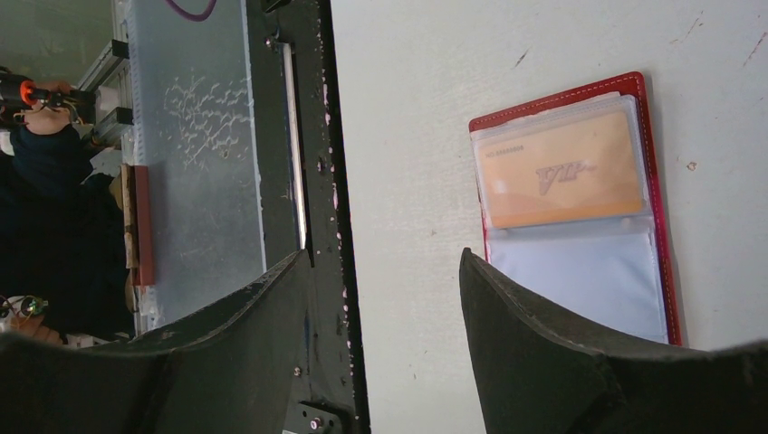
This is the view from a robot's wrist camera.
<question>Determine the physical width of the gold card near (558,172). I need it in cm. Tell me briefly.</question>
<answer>To grasp the gold card near (558,172), the gripper must open about 5.5 cm.</answer>
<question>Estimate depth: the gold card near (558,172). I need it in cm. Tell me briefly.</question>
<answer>The gold card near (558,172) appears at a camera distance of 22.8 cm.</answer>
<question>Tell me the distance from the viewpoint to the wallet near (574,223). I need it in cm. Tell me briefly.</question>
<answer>The wallet near (574,223) is at a depth of 22.6 cm.</answer>
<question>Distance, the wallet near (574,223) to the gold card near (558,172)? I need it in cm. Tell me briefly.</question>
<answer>distance from the wallet near (574,223) to the gold card near (558,172) is roughly 3.1 cm</answer>
